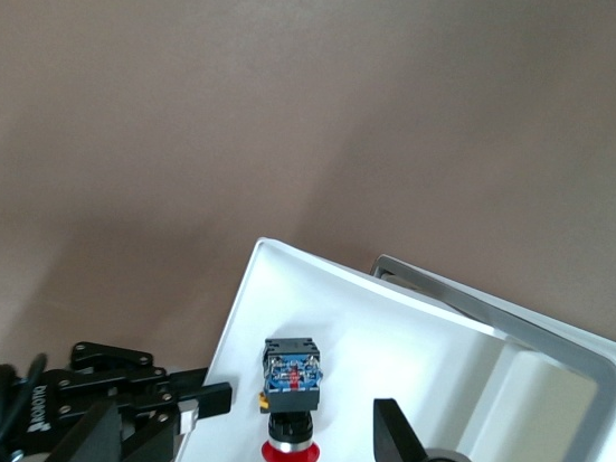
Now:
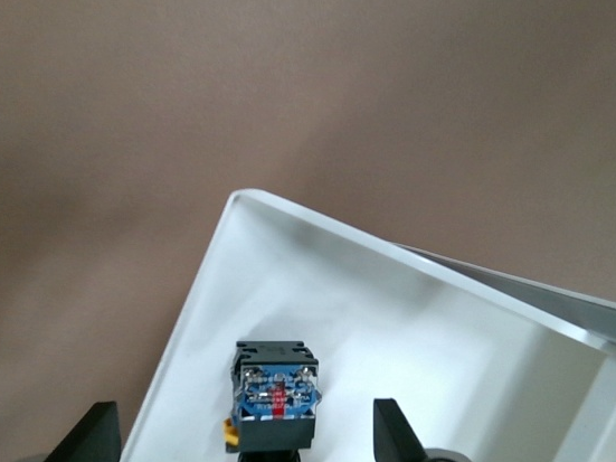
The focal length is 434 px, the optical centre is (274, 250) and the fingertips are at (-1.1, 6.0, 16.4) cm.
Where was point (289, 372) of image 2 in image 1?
[300, 359]
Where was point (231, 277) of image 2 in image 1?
[260, 296]
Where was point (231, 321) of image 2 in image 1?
[261, 325]
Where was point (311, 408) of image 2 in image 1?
[316, 383]
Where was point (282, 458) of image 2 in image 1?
[298, 416]
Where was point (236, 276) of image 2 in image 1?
[263, 295]
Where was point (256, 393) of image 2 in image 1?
[279, 373]
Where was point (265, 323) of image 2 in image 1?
[285, 326]
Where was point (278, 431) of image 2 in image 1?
[295, 398]
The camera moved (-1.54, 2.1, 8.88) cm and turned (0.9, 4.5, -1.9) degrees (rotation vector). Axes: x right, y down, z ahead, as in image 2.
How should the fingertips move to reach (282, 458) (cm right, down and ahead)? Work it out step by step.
Same point in image 1: (298, 416)
Lens distortion: small
With the camera's turn undone = (298, 416) rotated by (-0.9, -4.5, 1.9) degrees = (258, 424)
Parallax in y = 424 - 458 = -34 px
Pixels from centre = 424 - 250 = 174 px
Depth = (focal length × move down - pixels from centre × move ahead) / parallax = (434 × 2.1 - 174 × 8.88) / (-34) = (911.4 - 1545.12) / (-34) = -633.72 / (-34) = 18.6 cm
Right of the camera = (x - centre x) × depth / focal length = (282 - 274) × 18.6 / 434 = 0.3 cm
Down from the camera = (y - centre y) × depth / focal length = (458 - 250) × 18.6 / 434 = 8.9 cm
From the fingertips = (right, down, depth) - fingertips = (0.3, 8.9, 18.6) - (-1.1, 6.0, 16.4) = (1.4, 2.9, 2.2) cm
Between the fingers? no
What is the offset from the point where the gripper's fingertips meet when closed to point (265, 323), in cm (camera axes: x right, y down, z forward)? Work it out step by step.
Same point in image 1: (285, 326)
Lens distortion: small
With the camera's turn undone = (285, 326) rotated by (-0.9, -4.5, 1.9) degrees = (248, 333)
Parallax in x = 248 - 265 = -17 px
Pixels from centre = 248 - 274 = -26 px
Depth = (focal length × move right - pixels from centre × move ahead) / parallax = (434 × (-1.54) - (-26) × 8.88) / (-17) = (-668.36 - (-230.88)) / (-17) = -437.48 / (-17) = 25.7 cm
Right of the camera = (x - centre x) × depth / focal length = (265 - 274) × 25.7 / 434 = -0.5 cm
Down from the camera = (y - centre y) × depth / focal length = (323 - 250) × 25.7 / 434 = 4.3 cm
From the fingertips = (right, down, depth) - fingertips = (-0.5, 4.3, 25.7) - (-1.1, 6.0, 16.4) = (0.6, -1.7, 9.3) cm
Between the fingers? no
